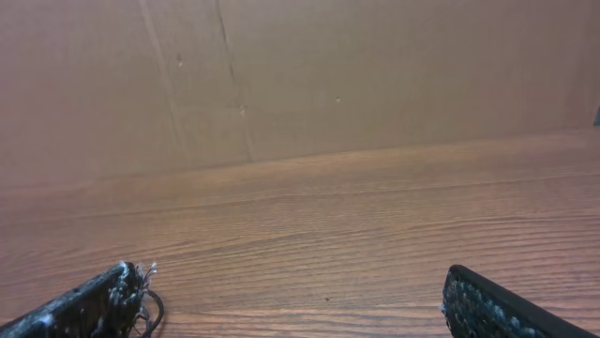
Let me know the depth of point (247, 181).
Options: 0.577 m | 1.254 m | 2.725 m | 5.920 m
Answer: 0.577 m
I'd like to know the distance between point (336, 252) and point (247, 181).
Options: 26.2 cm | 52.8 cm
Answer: 26.2 cm
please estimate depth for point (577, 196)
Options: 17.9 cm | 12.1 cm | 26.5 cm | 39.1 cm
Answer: 39.1 cm
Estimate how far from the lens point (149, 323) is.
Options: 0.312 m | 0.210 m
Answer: 0.312 m
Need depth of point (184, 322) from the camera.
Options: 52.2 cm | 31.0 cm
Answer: 31.0 cm
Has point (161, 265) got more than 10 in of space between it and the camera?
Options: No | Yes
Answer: Yes
